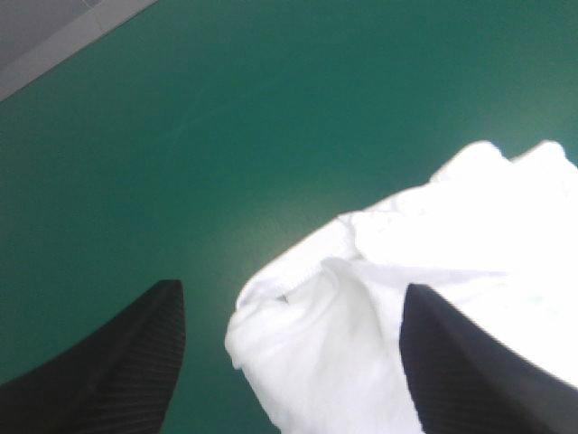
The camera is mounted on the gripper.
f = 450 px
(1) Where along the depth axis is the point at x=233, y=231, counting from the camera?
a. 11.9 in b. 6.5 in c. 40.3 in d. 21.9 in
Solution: a
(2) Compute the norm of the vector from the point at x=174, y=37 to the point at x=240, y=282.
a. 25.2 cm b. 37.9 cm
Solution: a
